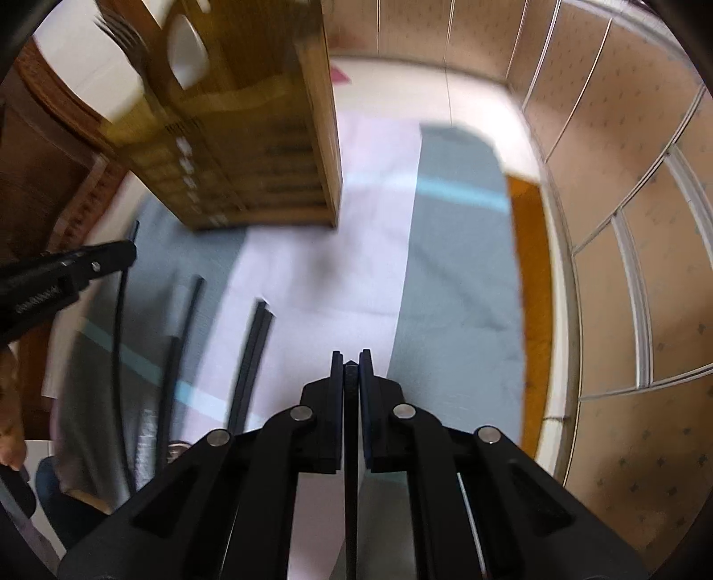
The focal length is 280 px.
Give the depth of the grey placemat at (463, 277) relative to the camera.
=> Around 17.8 cm.
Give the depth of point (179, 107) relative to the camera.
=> Around 9.8 cm.
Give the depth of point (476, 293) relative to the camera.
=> Around 17.3 cm.
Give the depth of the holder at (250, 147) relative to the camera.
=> Around 13.5 cm.
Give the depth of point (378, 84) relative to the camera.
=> Around 105.7 cm.
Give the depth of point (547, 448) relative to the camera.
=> Around 38.1 cm.
